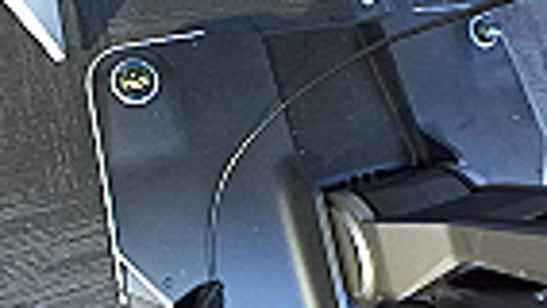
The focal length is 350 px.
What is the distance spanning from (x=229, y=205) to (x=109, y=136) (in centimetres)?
15.8

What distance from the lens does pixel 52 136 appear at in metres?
0.62

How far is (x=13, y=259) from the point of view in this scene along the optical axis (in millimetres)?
582

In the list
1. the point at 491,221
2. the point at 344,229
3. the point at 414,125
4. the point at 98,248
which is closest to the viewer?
the point at 491,221

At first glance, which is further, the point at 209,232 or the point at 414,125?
the point at 414,125

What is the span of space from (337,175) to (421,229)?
19.6cm

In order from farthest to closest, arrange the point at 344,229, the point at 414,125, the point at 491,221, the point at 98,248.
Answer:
the point at 98,248, the point at 414,125, the point at 344,229, the point at 491,221

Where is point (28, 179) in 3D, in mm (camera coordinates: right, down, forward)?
(-434, 45, 599)

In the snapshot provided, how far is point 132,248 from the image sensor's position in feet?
1.22

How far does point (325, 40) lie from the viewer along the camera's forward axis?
55.3cm

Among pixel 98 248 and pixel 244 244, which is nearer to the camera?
pixel 244 244

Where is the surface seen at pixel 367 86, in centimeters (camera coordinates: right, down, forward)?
(14.7, -10.5, 54.0)

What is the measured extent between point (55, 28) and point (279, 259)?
1.634ft

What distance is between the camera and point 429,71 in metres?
0.53

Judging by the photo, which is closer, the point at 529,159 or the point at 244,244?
the point at 244,244

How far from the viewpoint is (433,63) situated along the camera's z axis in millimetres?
540

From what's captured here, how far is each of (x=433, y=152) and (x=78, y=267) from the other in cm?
62.2

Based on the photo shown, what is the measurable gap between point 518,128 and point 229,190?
1.547 ft

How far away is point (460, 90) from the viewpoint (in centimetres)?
54.1

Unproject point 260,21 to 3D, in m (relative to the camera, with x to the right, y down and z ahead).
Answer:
(-0.030, -0.295, 0.763)

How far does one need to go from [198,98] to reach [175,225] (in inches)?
6.17

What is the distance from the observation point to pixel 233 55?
45.4 cm

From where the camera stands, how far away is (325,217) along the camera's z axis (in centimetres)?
39.0
